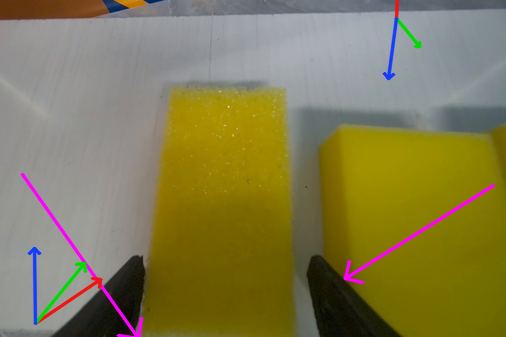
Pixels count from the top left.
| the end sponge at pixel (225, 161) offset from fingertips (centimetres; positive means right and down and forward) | [0.0, -3.4, 3.1] |
